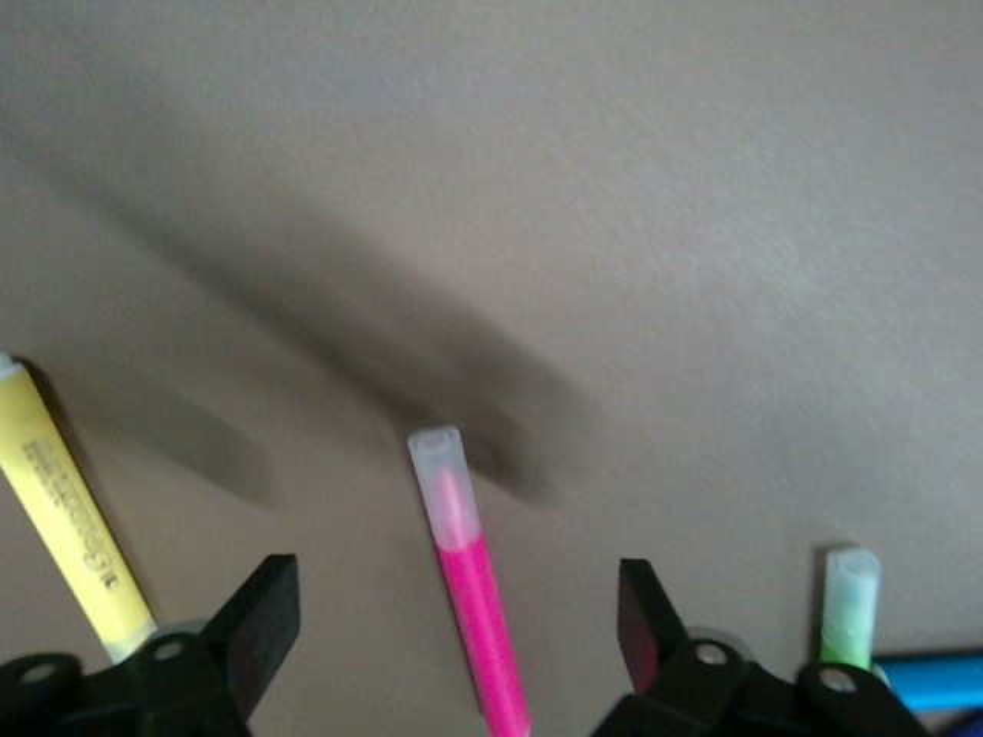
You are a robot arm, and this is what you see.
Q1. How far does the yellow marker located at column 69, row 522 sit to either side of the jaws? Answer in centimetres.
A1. Left by 11.6 cm.

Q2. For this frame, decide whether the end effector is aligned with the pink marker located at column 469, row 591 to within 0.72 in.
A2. Yes.

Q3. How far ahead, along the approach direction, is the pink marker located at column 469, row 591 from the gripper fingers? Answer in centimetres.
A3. 2.1 cm.

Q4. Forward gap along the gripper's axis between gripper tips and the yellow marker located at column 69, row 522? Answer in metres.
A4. 0.011 m.

